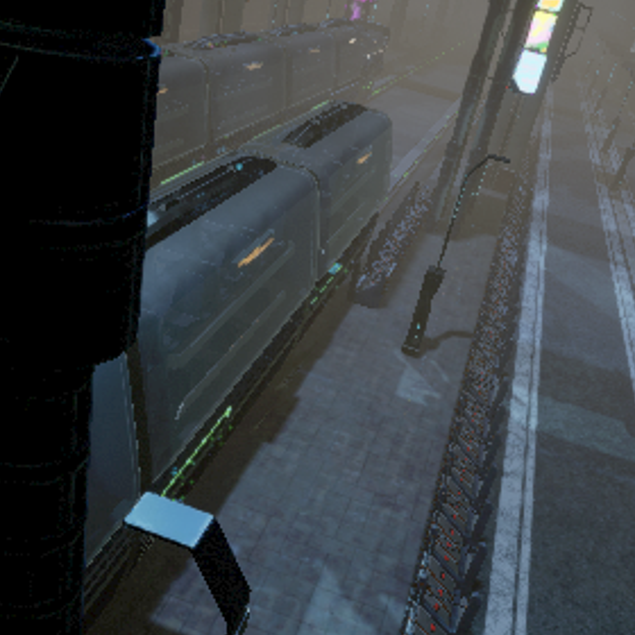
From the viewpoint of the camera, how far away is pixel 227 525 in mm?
12859

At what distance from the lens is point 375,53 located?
49293 millimetres

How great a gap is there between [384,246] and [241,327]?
10.1 meters

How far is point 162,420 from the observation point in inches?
487

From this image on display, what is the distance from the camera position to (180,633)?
10.6 metres

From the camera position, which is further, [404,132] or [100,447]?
[404,132]

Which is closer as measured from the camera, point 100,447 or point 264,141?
point 100,447

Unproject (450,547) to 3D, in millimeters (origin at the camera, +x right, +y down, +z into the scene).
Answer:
(2272, 3964, 12036)

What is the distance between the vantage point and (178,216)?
11.4m

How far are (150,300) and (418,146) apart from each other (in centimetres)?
3448

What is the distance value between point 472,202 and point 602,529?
2026cm

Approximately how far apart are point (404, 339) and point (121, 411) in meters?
12.7

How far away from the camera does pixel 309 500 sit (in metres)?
13.9

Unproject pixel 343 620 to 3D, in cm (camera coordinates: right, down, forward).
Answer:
(43, 497, 1143)

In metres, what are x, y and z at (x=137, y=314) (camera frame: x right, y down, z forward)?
(-0.41, 0.00, 1.67)

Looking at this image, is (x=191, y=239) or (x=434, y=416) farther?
(x=434, y=416)

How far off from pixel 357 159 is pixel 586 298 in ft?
39.8

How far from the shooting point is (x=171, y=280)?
13674 mm

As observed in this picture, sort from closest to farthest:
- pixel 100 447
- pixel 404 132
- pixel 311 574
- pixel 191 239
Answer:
pixel 100 447
pixel 311 574
pixel 191 239
pixel 404 132

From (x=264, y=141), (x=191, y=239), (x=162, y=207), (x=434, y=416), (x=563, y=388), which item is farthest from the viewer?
(x=264, y=141)

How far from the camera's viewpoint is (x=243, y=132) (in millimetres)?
29923

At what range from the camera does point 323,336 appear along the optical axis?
20.0m

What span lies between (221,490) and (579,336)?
48.0 feet
